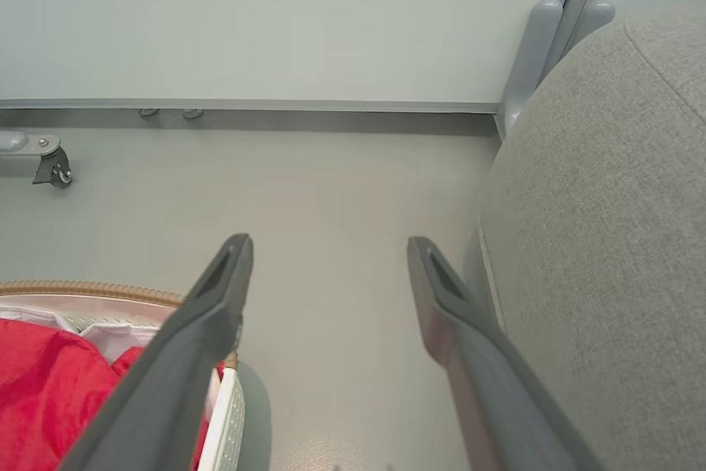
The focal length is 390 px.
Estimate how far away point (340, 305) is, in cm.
48.7
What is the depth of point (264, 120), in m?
0.737
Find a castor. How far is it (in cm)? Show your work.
Location: (52, 169)
Opposite edges: (52, 184), (58, 147)
Apparent size = sqrt((58 - 52)^2 + (184 - 147)^2) = 37 px
True size: about 6.2 cm
Depth = focal length * true size / apparent size = 390 * 6.2 / 37 = 65.4 cm
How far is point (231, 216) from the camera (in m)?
0.590
